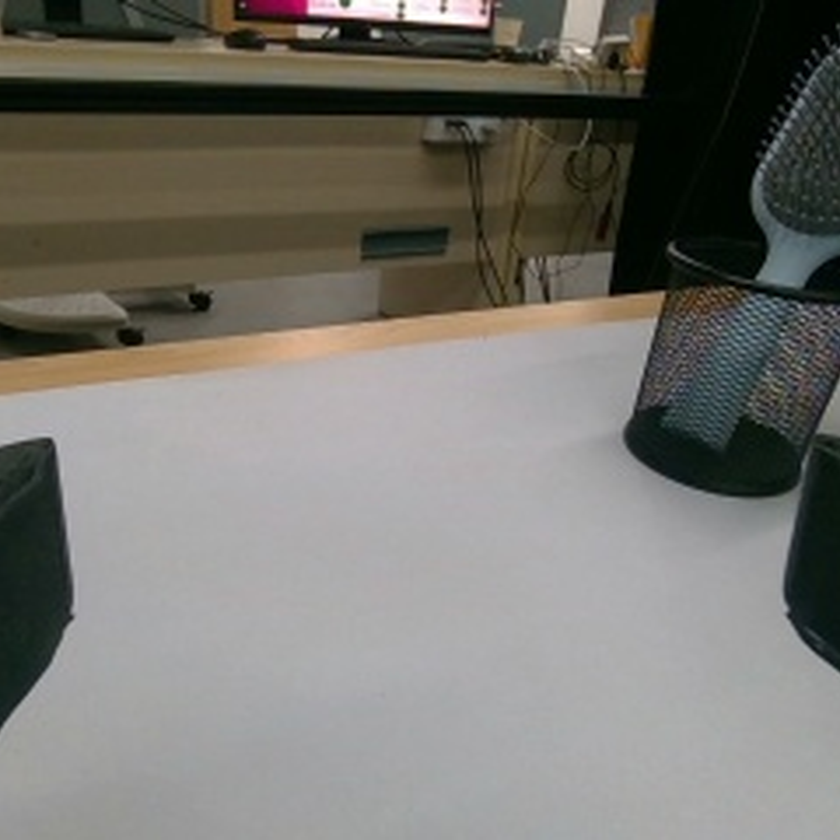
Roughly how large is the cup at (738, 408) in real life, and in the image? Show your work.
True size ≈ 9.4 cm
Edge pixels: (716, 493), (770, 290)
Size in pixels = sqrt((770 - 716)^2 + (493 - 290)^2) = 210 px
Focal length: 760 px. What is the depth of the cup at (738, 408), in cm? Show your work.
Depth = focal length * true size / size in pixels = 760 * 9.4 / 210 = 34.0 cm
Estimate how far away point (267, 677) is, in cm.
23.4
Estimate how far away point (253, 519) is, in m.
0.307
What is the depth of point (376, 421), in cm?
39.0
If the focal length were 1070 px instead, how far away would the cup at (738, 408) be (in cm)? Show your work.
Depth = focal length * true size / size in pixels = 1070 * 9.4 / 210 = 47.9 cm
